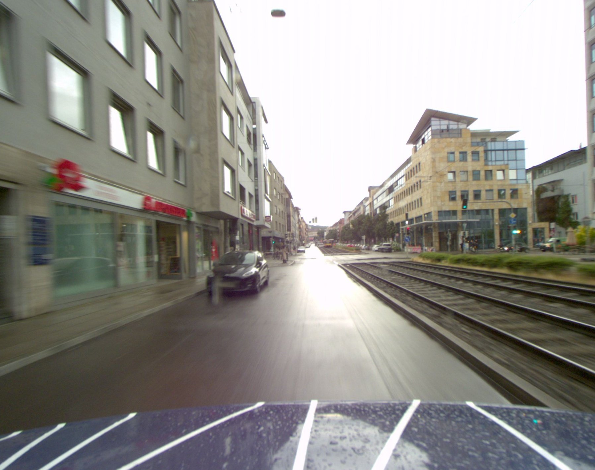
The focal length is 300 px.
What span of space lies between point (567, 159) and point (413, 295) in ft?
215

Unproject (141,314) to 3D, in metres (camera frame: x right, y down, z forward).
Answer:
(-3.67, 1.90, 7.36)

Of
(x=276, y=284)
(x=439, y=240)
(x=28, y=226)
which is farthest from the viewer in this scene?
(x=439, y=240)

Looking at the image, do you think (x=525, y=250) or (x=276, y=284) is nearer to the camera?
(x=276, y=284)

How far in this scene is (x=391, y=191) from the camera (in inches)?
3066

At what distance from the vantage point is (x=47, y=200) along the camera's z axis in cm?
741

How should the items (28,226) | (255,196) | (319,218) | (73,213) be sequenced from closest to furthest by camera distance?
(28,226), (73,213), (255,196), (319,218)

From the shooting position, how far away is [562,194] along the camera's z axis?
53722 mm

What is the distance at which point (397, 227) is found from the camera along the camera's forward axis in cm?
7418

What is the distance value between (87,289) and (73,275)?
70 cm

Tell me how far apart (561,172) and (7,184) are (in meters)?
74.5

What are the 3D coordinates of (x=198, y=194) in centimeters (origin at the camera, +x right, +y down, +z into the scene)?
(-501, -202, 1605)

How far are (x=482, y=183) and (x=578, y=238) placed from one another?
2146 cm

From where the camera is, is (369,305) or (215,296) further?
(215,296)

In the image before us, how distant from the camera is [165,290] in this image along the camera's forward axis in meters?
11.7

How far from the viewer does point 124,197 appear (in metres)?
10.3

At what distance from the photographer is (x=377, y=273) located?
60.7ft

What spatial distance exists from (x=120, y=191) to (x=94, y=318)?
4477 millimetres

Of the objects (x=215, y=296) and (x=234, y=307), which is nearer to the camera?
(x=234, y=307)

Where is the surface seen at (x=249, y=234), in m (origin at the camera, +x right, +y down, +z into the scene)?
(-4.64, 0.04, 30.97)

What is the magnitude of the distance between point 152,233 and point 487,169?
5454cm

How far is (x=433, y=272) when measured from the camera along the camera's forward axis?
17.6m

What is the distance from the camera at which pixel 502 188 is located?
162 ft
